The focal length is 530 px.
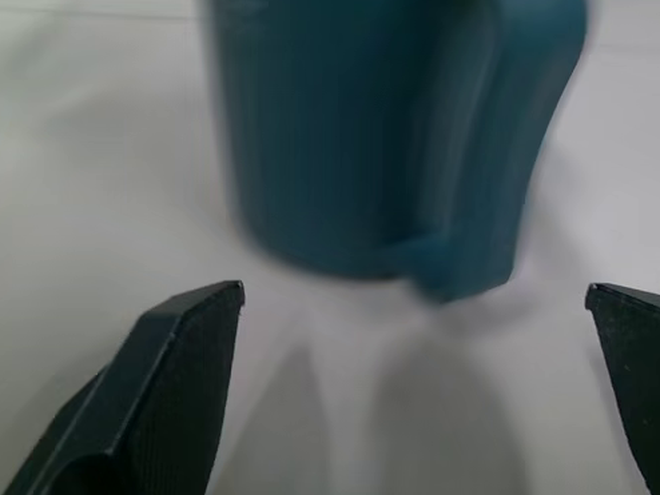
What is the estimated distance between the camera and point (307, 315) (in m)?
0.135

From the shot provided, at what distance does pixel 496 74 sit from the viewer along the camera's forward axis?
0.291 ft

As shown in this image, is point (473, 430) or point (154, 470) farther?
point (473, 430)

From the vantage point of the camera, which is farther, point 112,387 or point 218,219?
point 218,219

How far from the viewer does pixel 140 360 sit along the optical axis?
0.066m

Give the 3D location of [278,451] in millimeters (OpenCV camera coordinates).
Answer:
(-11, 43, 108)

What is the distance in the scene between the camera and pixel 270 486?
0.102 metres

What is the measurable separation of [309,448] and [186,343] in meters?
0.049

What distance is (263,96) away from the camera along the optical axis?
0.116 meters

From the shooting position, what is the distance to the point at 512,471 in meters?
0.105

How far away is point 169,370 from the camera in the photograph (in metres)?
0.067

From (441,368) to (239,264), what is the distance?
6.2 centimetres

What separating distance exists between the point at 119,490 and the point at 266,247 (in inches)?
3.89

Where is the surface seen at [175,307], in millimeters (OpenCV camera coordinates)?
(-23, 9, 79)

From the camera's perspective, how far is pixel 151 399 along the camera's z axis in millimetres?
62

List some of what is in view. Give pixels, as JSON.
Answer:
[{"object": "mug", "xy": [354, 108]}]

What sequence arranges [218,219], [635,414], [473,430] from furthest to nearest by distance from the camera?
[218,219] > [473,430] > [635,414]
